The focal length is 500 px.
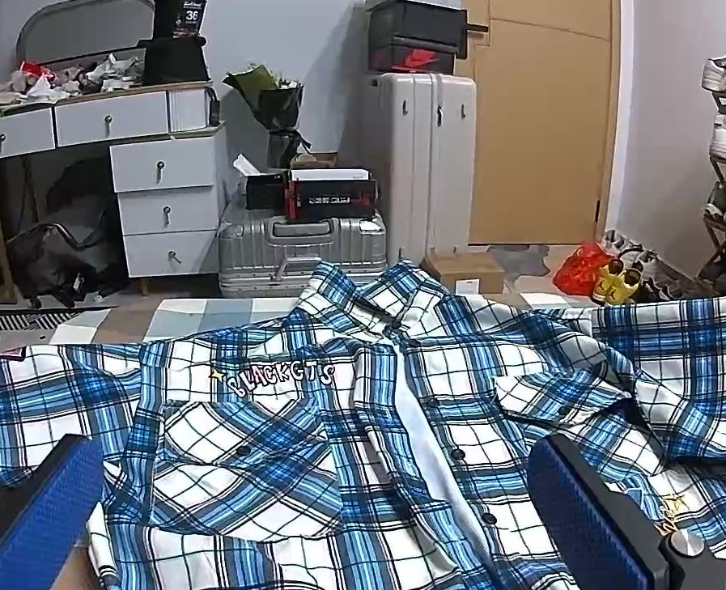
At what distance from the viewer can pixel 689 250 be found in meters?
1.67

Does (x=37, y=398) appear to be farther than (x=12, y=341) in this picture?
No

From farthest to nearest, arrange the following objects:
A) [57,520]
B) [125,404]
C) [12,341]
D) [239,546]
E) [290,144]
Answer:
[290,144]
[12,341]
[125,404]
[239,546]
[57,520]

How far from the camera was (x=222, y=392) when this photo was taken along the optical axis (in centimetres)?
41.6

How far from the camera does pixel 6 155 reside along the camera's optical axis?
4.056 ft

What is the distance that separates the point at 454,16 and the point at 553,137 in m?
0.82

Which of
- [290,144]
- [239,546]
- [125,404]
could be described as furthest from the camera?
[290,144]

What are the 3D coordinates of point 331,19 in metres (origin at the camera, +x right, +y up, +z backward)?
(-0.099, 1.039, -1.676)

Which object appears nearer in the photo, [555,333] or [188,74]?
[555,333]

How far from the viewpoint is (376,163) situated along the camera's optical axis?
161.8 centimetres

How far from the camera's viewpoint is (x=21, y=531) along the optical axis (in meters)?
0.06

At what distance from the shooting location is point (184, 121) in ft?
4.57

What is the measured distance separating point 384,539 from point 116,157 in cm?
142.1

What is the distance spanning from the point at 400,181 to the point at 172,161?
69.5 cm

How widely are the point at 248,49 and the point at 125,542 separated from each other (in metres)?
1.80

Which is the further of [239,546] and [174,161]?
[174,161]

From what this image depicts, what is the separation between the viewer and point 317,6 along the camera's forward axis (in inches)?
64.79

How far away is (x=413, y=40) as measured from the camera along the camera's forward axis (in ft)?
4.71

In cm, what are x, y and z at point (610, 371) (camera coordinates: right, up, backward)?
(25.4, -7.6, -46.2)

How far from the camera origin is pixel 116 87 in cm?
131.5

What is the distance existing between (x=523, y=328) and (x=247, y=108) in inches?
57.55

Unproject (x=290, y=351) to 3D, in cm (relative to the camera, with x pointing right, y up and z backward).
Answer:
(-7.1, -5.6, -49.1)

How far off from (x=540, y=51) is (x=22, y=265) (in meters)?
2.22
